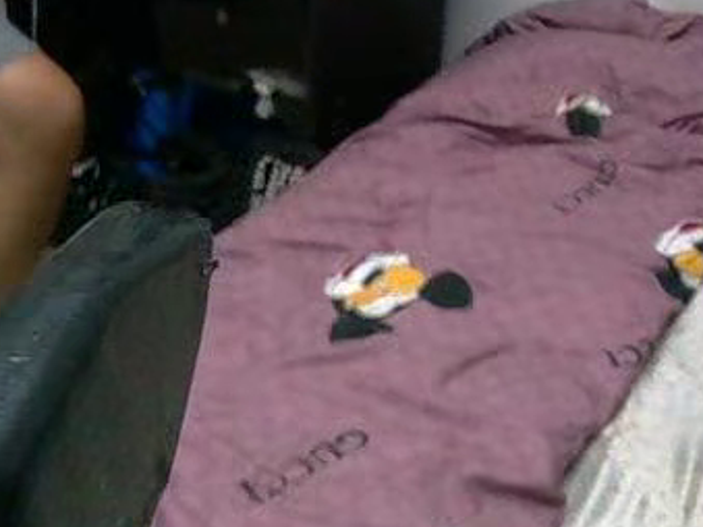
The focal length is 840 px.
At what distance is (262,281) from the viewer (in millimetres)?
817

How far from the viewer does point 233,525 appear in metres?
0.566

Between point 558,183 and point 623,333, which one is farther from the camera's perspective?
point 558,183

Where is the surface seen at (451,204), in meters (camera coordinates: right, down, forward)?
(0.108, -0.065, 0.909)

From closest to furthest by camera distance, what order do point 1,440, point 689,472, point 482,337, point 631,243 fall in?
point 1,440 → point 689,472 → point 482,337 → point 631,243

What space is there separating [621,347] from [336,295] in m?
0.259

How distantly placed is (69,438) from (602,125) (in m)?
1.041

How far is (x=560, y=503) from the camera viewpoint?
1.942 ft

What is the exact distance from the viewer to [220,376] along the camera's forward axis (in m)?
0.698

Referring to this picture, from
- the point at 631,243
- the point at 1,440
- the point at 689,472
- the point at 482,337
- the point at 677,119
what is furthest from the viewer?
the point at 677,119

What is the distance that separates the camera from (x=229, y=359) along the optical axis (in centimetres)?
71.8

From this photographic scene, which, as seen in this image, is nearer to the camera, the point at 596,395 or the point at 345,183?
the point at 596,395

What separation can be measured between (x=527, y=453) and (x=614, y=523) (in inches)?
2.92

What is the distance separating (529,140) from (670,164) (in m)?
0.171

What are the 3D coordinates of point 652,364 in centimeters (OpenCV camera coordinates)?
(26.3, 8.8, 72.8)

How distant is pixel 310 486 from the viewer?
594mm

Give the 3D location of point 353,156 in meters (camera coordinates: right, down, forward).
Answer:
(0.003, -0.129, 1.010)

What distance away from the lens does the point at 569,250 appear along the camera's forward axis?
0.837 metres

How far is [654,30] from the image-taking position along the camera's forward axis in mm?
1159

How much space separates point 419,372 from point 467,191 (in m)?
0.302

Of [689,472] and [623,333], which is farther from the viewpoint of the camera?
[623,333]

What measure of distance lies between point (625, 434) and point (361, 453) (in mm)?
209

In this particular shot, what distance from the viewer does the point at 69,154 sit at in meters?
1.055
